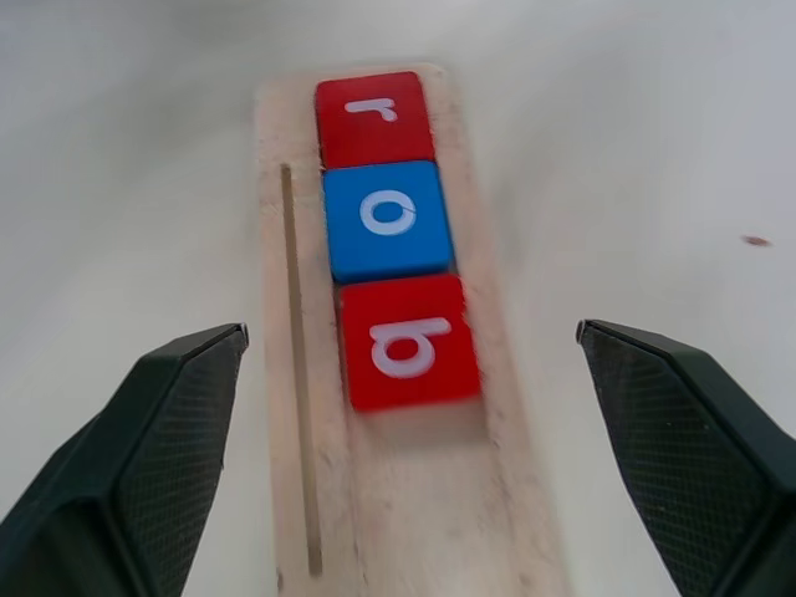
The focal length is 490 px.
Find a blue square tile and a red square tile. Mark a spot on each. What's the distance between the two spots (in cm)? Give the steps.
Blue square tile: pixel (386, 208), depth ≈ 12.9 cm
Red square tile: pixel (407, 341), depth ≈ 11.6 cm
Difference in the image plane ≈ 3.4 cm
Depth difference = 12.9 - 11.6 = 1.3 cm
Straight-line distance = √(difference in the image plane² + depth difference²) = √(3.4² + 1.3²) = 3.6 cm
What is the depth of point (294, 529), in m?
0.109
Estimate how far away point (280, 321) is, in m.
0.127
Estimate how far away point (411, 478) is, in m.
0.116
